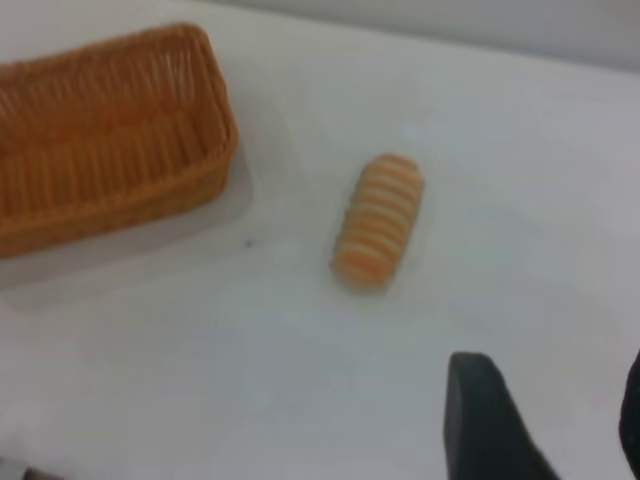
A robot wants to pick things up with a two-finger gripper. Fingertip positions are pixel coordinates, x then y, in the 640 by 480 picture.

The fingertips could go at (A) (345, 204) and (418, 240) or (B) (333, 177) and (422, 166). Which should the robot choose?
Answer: A

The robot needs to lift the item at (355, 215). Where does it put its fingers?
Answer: [[336, 216], [423, 237]]

